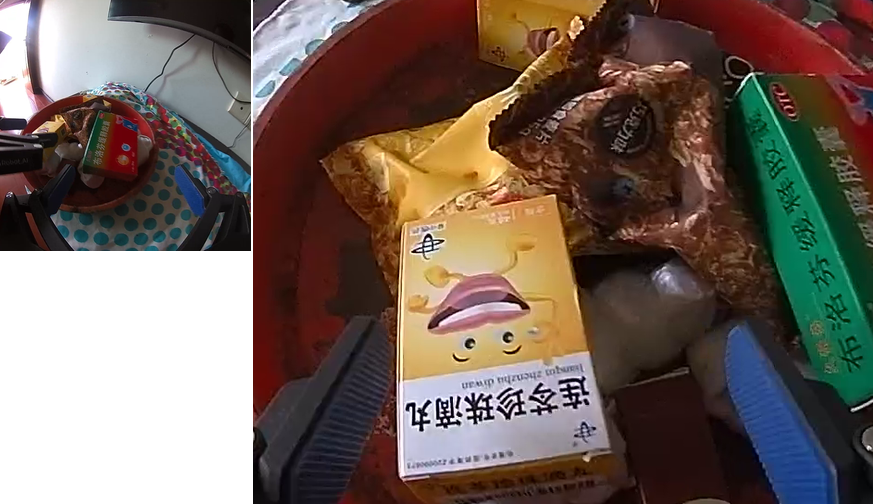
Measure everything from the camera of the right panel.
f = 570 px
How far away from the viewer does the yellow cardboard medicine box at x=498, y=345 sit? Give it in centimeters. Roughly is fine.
14 centimeters.

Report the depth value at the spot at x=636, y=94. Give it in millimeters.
172 millimeters.

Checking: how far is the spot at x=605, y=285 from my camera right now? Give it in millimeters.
204 millimeters.

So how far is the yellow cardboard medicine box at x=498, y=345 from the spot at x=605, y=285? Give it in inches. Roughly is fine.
3 inches.

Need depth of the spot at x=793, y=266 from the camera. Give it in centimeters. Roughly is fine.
17 centimeters.

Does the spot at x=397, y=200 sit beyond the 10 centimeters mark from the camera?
Yep.

